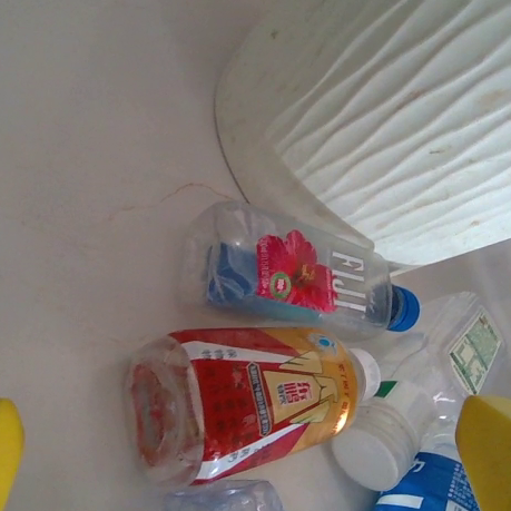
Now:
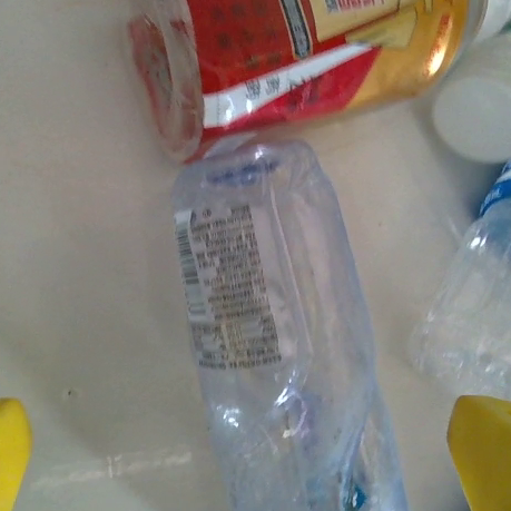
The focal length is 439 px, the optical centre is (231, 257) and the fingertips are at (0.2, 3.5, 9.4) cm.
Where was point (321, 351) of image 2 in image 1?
out of view
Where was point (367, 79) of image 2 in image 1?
[299, 441]
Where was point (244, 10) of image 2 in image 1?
[234, 404]
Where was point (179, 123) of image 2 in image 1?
[176, 471]
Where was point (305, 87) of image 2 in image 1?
[263, 450]
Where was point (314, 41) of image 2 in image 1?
[272, 424]
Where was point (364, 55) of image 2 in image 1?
[299, 429]
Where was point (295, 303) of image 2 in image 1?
out of view
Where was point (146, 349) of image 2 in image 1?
out of view
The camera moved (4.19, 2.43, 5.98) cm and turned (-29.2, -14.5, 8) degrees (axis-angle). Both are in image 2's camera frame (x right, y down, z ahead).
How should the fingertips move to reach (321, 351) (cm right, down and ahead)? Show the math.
Same point in image 1: out of view, so can't triangulate
Depth ≈ 12.5 cm
Right of the camera = (x - centre x) · depth / focal length = (321 - 231) · 12.5 / 439 = 2.6 cm
Down from the camera = (y - centre y) · depth / focal length = (351 - 257) · 12.5 / 439 = 2.7 cm
From the fingertips = (right, down, depth) - fingertips = (2.6, 2.7, 12.5) - (0.2, 3.5, 9.4) = (2.4, -0.8, 3.1) cm
Would the fingertips close on that exact spot? no
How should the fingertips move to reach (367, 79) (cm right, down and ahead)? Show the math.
Same point in image 1: (299, 441)
Lens distortion: small
Corrected for the turn = (299, 441) rotated by (29.2, 14.5, -8) degrees = (423, 192)
Disparity in y = 192 - 79 = 113 px
Pixels from centre = 192 - 257 = -65 px
Depth = (focal length · move down - pixels from centre · move ahead) / disparity = (439 · 2.43 - (-65) · 5.98) / 113 = (1066.77 - (-388.7)) / 113 = 1455.47 / 113 = 12.9 cm
Right of the camera = (x - centre x) · depth / focal length = (367 - 231) · 12.9 / 439 = 4.0 cm
Down from the camera = (y - centre y) · depth / focal length = (79 - 257) · 12.9 / 439 = -5.2 cm
From the fingertips = (right, down, depth) - fingertips = (4.0, -5.2, 12.9) - (0.2, 3.5, 9.4) = (3.8, -8.7, 3.5) cm
Would the fingertips close on that exact spot? no
